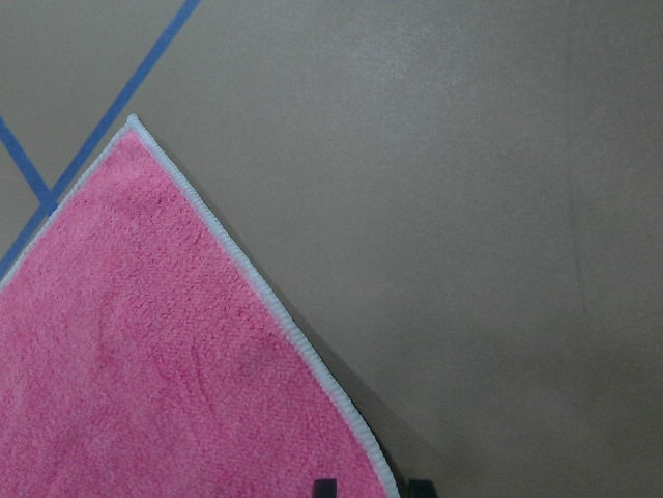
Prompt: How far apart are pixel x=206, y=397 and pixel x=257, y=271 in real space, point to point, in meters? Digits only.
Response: 0.058

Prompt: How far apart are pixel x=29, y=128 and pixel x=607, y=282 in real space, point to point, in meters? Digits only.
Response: 0.338

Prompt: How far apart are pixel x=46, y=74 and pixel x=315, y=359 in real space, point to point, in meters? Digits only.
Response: 0.273

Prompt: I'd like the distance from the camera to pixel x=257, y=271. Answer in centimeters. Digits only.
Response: 20.9

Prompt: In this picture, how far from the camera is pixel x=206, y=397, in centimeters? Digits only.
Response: 20.4

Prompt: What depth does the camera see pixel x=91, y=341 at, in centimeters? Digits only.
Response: 24.1

